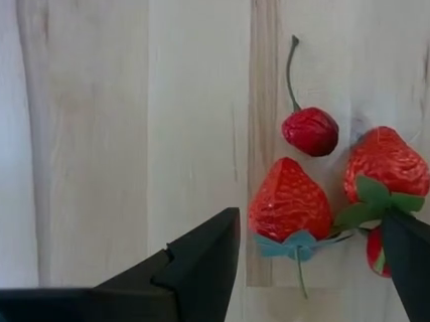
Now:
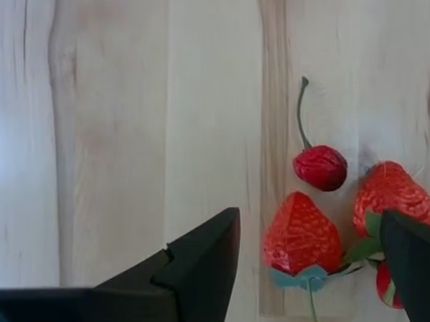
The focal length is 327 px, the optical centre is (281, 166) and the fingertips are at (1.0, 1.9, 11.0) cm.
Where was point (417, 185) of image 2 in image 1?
[411, 150]
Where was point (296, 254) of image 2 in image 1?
[283, 219]
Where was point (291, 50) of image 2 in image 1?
[281, 8]
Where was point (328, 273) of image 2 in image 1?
[317, 239]
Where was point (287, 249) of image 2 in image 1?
[274, 215]
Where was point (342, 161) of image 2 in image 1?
[333, 124]
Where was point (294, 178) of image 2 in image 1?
[283, 143]
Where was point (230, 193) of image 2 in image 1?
[216, 161]
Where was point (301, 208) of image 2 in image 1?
[289, 174]
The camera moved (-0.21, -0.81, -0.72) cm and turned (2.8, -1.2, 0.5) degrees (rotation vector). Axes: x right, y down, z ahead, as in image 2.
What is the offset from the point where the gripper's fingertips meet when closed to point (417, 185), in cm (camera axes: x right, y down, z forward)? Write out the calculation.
Same point in image 1: (411, 150)
Lens distortion: small
Without the rotation = (411, 150) rotated by (-2.8, 1.2, -0.5) degrees = (419, 165)
Parallax in y = 165 − 185 = -20 px
Pixels from centre = 165 − 166 = -1 px
Depth = (focal length × move down − pixels from centre × move ahead) / parallax = (327 × (-0.81) − (-1) × (-0.72)) / (-20) = (-264.87 − 0.72) / (-20) = -265.59 / (-20) = 13.3 cm
Right of the camera = (x − centre x) × depth / focal length = (417 − 281) × 13.3 / 327 = 5.5 cm
Down from the camera = (y − centre y) × depth / focal length = (185 − 166) × 13.3 / 327 = 0.8 cm
From the fingertips = (right, down, depth) − fingertips = (5.5, 0.8, 13.3) − (1.0, 1.9, 11.0) = (4.5, -1.1, 2.3) cm
Between the fingers? no
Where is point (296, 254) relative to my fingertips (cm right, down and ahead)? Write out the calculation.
Same point in image 1: (283, 219)
Lens distortion: small
Without the rotation = (283, 219) rotated by (-2.8, 1.2, -0.5) degrees = (290, 236)
Parallax in y = 236 − 254 = -18 px
Pixels from centre = 236 − 166 = 70 px
Depth = (focal length × move down − pixels from centre × move ahead) / parallax = (327 × (-0.81) − 70 × (-0.72)) / (-18) = (-264.87 − (-50.4)) / (-18) = -214.47 / (-18) = 11.9 cm
Right of the camera = (x − centre x) × depth / focal length = (296 − 281) × 11.9 / 327 = 0.5 cm
Down from the camera = (y − centre y) × depth / focal length = (254 − 166) × 11.9 / 327 = 3.2 cm
From the fingertips = (right, down, depth) − fingertips = (0.5, 3.2, 11.9) − (1.0, 1.9, 11.0) = (-0.5, 1.3, 0.9) cm
Between the fingers? maybe
